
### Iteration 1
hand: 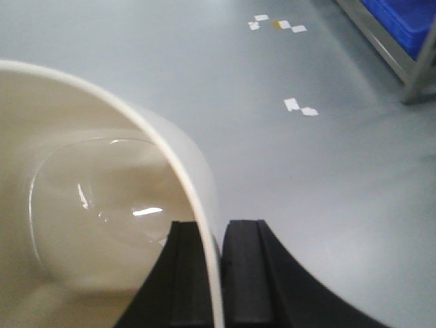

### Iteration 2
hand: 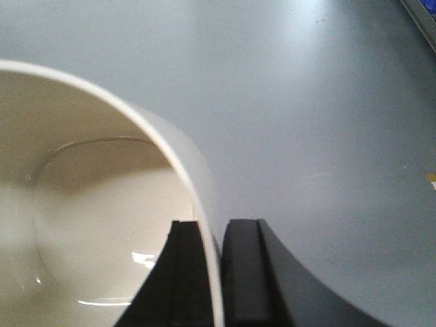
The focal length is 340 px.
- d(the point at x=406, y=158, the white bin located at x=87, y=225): 3.6 ft.
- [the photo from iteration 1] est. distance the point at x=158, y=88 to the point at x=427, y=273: 4.2 ft.
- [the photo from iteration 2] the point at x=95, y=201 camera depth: 0.5 ft.
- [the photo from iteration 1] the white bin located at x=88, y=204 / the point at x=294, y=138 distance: 4.0 ft.
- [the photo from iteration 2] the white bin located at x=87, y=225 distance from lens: 0.5 ft.
